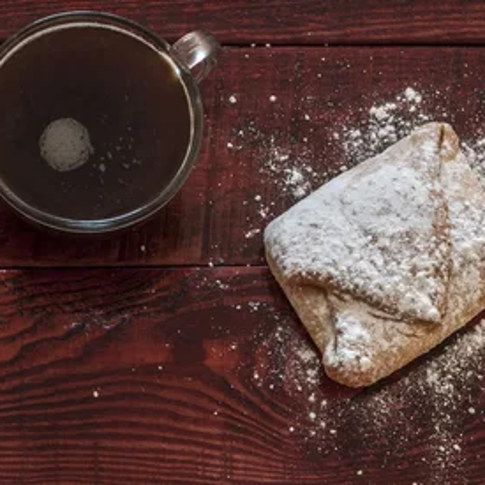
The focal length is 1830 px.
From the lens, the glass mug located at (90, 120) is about 70.3 cm away.
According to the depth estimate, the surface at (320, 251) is 71.0 cm from the camera.
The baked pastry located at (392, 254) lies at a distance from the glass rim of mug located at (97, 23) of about 14.6 cm.
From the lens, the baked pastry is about 70.8 cm away.
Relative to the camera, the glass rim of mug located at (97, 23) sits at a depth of 72.0 cm.
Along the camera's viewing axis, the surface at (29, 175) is 70.3 cm out.
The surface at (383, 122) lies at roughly 74.7 cm from the camera.
